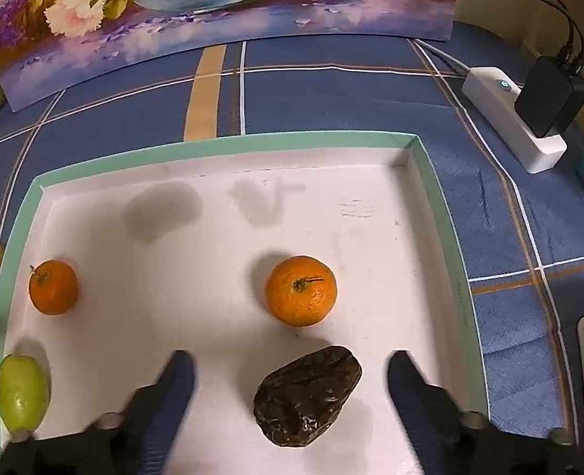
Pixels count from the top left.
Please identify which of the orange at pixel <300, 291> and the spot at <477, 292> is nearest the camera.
orange at pixel <300, 291>
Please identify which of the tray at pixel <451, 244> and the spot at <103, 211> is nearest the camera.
tray at pixel <451, 244>
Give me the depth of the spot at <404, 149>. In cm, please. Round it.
21
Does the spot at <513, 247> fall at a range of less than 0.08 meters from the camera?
nope
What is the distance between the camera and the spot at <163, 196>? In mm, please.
217
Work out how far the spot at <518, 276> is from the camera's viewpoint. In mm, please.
183
